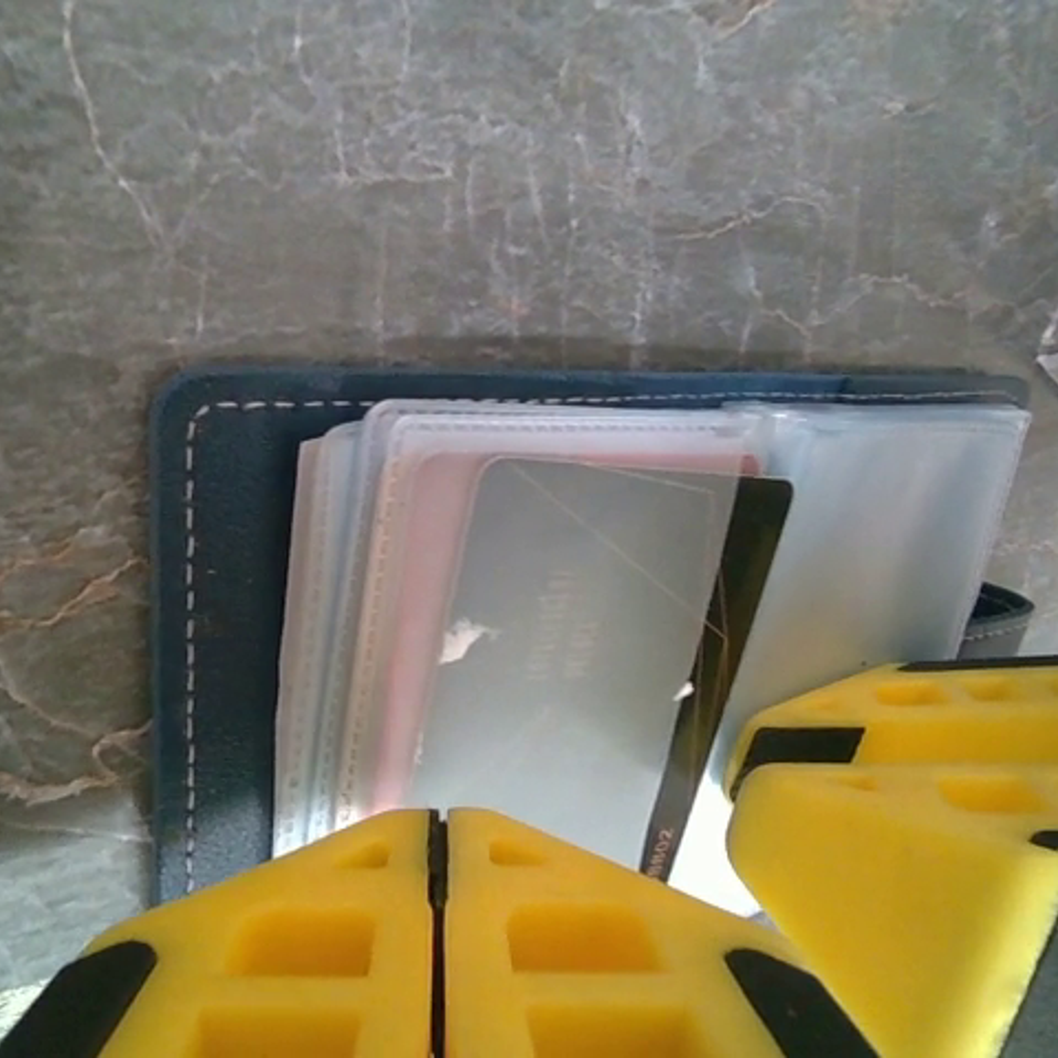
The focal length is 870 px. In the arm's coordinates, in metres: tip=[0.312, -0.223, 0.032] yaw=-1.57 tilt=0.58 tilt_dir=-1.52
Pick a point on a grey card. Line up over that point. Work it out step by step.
Grey card: at (558, 640)
Where the gripper would land: (379, 787)
Error right in the image: about 0.025 m
Error up in the image: about 0.012 m
Image right, in the arm's axes = (cos(yaw), sin(yaw)) = (cos(-1.57), sin(-1.57)) = (0.001, -1.000)
Image up, in the arm's axes = (-sin(yaw), cos(yaw)) = (1.000, 0.001)
Move = error right * image right + error up * image up = 0.025 * (0.001, -1.000) + 0.012 * (1.000, 0.001) = (0.012, -0.025) m
New position = tip + move = (0.312, -0.223) + (0.012, -0.025) = (0.324, -0.248) m
Length of the move = sqrt(0.012^2 + (-0.025)^2) = 0.028 m
Lined up before the move (within 0.02 m)? 0.028 >= 0.02, so no
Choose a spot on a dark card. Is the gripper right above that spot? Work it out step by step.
Dark card: at (735, 640)
Where the gripper would land: (379, 787)
Error right in the image: about 0.058 m
Error up in the image: about 0.002 m
Image right, in the arm's axes = (cos(yaw), sin(yaw)) = (cos(-1.57), sin(-1.57)) = (0.001, -1.000)
Image up, in the arm's axes = (-sin(yaw), cos(yaw)) = (1.000, 0.001)
Move = error right * image right + error up * image up = 0.058 * (0.001, -1.000) + 0.002 * (1.000, 0.001) = (0.002, -0.058) m
New position = tip + move = (0.312, -0.223) + (0.002, -0.058) = (0.314, -0.281) m
Length of the move = sqrt(0.002^2 + (-0.058)^2) = 0.058 m
Lined up (within 0.02 m)? 0.058 >= 0.02, so no
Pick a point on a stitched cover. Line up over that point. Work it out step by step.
Stitched cover: at (228, 598)
Where the gripper would land: (379, 787)
Error right in the image: about -0.013 m
Error up in the image: about 0.027 m
Image right, in the arm's axes = (cos(yaw), sin(yaw)) = (cos(-1.57), sin(-1.57)) = (0.001, -1.000)
Image up, in the arm's axes = (-sin(yaw), cos(yaw)) = (1.000, 0.001)
Move = error right * image right + error up * image up = -0.013 * (0.001, -1.000) + 0.027 * (1.000, 0.001) = (0.027, 0.013) m
New position = tip + move = (0.312, -0.223) + (0.027, 0.013) = (0.339, -0.210) m
Length of the move = sqrt(0.027^2 + 0.013^2) = 0.030 m
Lined up before the move (within 0.02 m)? 0.030 >= 0.02, so no
